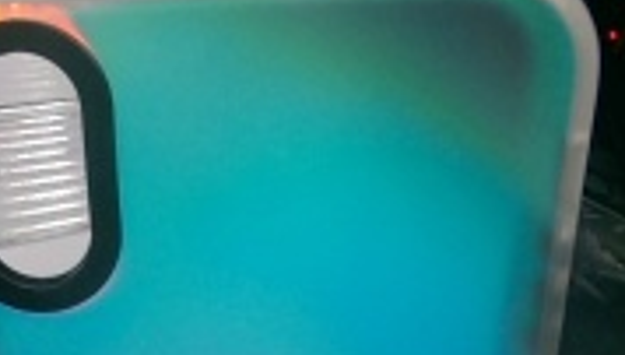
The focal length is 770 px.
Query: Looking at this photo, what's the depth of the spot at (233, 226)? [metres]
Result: ~0.086 m
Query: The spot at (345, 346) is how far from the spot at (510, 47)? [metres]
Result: ~0.038 m
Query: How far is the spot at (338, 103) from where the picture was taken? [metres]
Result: ~0.084 m
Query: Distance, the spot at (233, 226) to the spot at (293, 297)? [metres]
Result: ~0.011 m
